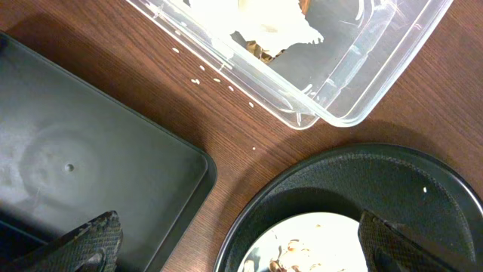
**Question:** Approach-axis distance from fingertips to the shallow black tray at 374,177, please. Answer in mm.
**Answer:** Around 172 millimeters.

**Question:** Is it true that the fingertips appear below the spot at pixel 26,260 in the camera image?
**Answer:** No.

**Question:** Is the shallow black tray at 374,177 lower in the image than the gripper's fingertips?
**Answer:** No.

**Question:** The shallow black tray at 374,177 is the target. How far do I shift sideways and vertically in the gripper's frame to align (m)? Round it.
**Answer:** Right: 0.16 meters; down: 0.10 meters.

